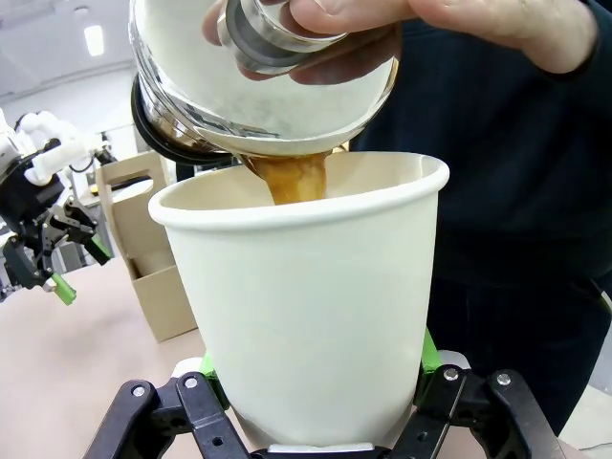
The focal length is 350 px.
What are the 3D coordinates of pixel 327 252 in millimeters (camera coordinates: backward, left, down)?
(-64, -4, 3)

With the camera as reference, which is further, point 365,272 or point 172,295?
point 172,295

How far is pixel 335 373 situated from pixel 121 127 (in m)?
6.359

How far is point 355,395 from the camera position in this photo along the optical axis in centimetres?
8.1

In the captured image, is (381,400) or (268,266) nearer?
(268,266)

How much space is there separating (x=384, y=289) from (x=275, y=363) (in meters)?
0.030

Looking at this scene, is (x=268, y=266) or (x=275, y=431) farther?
(x=275, y=431)

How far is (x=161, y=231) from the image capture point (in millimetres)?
459

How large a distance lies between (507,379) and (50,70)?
19.206ft

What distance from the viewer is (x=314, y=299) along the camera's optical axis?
2.68 inches

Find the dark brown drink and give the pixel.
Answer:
[291, 177]

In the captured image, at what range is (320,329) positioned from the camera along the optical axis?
0.234 feet

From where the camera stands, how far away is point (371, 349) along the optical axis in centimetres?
7.7

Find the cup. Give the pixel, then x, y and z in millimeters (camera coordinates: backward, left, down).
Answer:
(306, 296), at (-68, 0, 12)

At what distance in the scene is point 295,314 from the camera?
0.228 feet

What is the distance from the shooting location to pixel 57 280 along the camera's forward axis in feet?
1.062

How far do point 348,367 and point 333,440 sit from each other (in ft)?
0.096

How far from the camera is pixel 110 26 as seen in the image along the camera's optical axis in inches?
119.70

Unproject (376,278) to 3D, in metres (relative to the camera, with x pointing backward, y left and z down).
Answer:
(-0.069, -0.014, 0.009)
